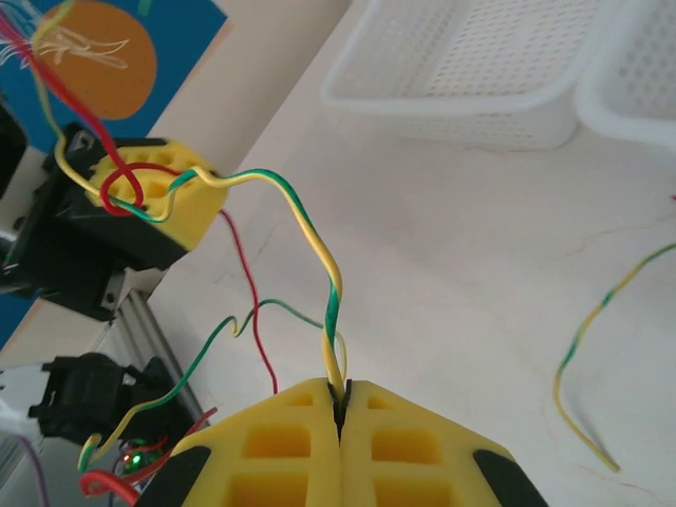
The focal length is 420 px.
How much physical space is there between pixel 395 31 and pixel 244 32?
36.2 centimetres

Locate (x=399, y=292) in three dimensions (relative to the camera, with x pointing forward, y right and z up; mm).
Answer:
(394, 60, -36)

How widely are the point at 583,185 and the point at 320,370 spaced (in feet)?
0.94

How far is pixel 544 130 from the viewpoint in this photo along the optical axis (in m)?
0.32

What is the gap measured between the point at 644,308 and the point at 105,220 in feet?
1.06

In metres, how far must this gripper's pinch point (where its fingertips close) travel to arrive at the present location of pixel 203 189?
0.14

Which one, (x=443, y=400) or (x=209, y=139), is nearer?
(x=443, y=400)

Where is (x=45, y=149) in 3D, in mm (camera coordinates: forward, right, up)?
(607, -429, 154)

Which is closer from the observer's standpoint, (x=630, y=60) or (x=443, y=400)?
(x=630, y=60)

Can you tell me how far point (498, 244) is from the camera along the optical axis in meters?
0.35

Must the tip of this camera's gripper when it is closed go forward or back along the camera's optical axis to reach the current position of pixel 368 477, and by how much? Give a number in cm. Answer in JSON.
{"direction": "back", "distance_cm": 3.7}

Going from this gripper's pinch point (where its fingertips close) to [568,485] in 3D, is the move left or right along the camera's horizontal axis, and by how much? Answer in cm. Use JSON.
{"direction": "right", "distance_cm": 14.2}

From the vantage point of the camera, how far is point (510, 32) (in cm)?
44.1

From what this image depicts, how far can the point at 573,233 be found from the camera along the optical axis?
12.50 inches

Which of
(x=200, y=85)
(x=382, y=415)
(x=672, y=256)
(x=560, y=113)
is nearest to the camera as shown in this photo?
(x=382, y=415)

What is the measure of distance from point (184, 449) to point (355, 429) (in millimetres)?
27

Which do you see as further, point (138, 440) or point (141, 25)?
point (141, 25)

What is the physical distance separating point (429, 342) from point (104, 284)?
0.25m

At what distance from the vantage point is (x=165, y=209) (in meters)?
0.19

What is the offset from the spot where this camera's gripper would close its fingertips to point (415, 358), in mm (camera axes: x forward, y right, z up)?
(260, 67, -56)

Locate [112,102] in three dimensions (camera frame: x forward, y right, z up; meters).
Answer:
(0.637, -0.346, 0.233)

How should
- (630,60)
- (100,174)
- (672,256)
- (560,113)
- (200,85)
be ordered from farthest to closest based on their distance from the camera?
(200,85), (560,113), (672,256), (630,60), (100,174)

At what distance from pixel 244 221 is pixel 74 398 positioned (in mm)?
310

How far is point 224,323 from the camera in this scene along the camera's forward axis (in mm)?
541

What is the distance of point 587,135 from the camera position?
344mm

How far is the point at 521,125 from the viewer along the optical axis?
317 millimetres

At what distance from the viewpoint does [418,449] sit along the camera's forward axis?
2.83 inches
